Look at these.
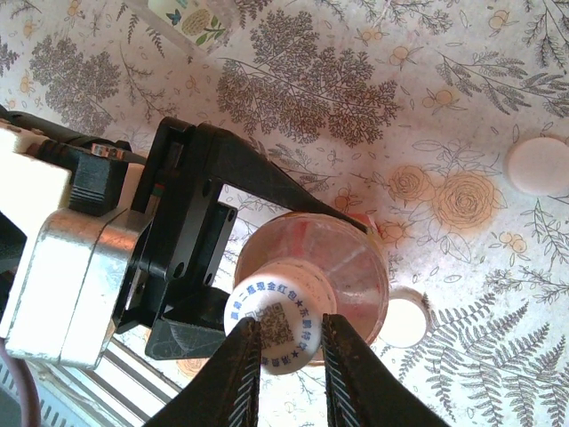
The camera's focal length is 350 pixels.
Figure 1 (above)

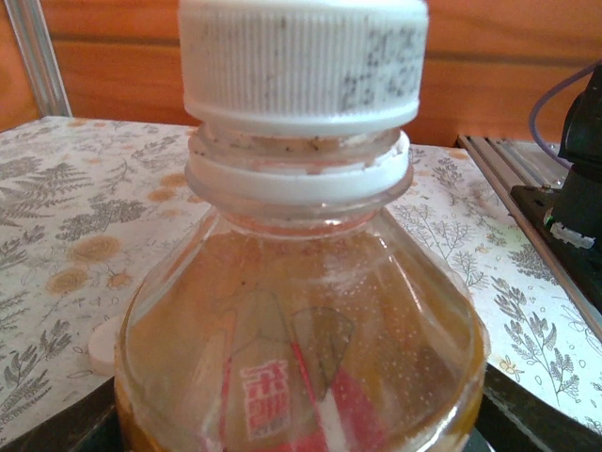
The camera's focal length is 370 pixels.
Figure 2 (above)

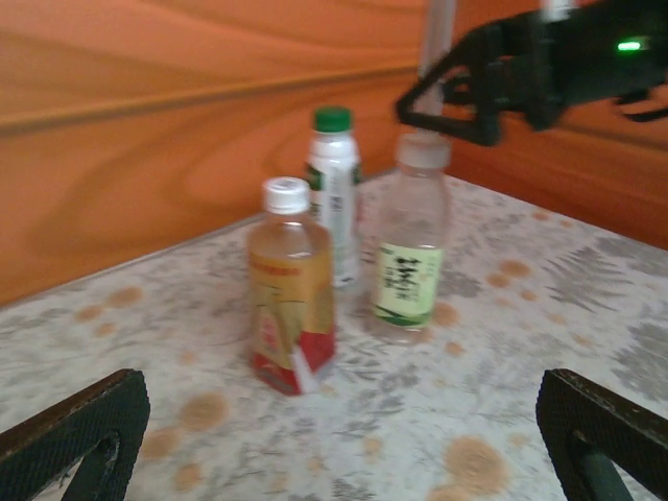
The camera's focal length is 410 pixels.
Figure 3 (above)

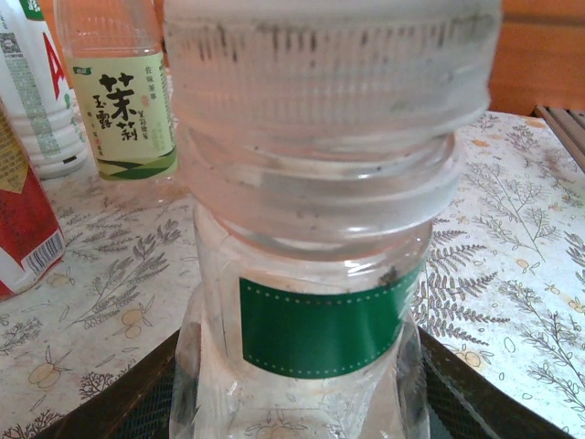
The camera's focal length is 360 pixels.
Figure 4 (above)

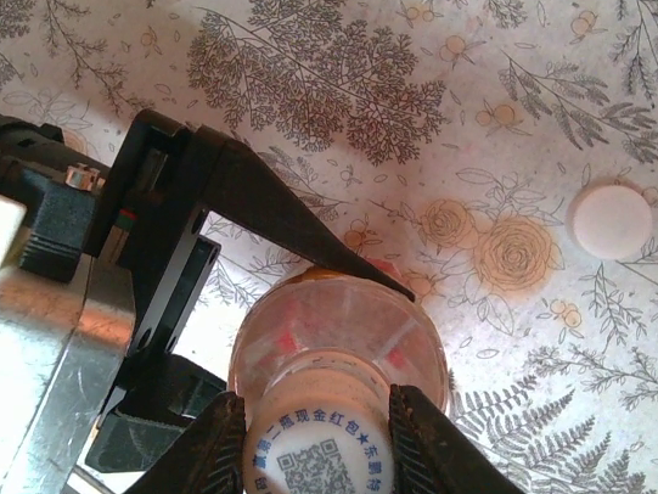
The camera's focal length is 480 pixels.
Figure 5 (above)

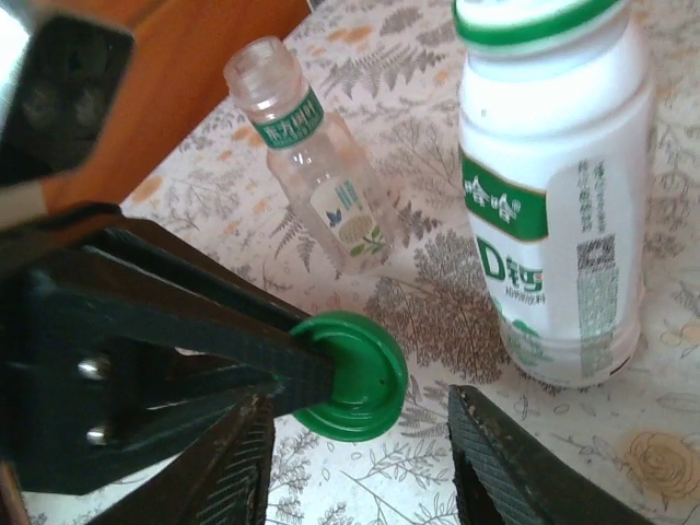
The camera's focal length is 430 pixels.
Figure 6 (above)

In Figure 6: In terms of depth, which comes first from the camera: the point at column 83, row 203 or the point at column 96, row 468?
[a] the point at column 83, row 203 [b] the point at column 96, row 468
[b]
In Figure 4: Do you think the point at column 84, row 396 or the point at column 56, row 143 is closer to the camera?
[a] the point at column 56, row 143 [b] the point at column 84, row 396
[b]
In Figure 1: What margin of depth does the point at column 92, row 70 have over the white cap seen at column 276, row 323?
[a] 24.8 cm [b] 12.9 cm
[a]
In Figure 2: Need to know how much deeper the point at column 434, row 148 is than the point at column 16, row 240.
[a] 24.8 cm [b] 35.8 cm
[a]
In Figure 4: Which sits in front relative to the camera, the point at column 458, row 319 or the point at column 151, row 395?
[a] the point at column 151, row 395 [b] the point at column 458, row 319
[a]
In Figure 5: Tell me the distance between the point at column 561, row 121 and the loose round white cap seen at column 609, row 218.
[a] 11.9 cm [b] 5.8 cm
[b]
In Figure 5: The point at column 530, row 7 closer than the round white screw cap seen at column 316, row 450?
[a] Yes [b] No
[b]
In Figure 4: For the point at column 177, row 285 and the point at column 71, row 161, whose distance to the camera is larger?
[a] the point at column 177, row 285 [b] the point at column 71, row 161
[b]
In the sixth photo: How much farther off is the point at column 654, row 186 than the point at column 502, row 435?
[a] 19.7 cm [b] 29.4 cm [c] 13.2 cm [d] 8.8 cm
[a]
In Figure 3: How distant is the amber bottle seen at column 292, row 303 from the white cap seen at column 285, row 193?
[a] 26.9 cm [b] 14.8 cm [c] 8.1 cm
[c]
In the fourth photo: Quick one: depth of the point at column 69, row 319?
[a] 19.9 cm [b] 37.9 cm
[a]
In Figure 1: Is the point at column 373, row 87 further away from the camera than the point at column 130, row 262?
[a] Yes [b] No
[a]
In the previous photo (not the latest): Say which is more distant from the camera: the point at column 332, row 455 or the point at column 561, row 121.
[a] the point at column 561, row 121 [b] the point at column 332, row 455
[a]
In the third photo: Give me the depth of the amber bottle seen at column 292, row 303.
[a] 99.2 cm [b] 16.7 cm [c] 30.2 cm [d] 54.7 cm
[c]
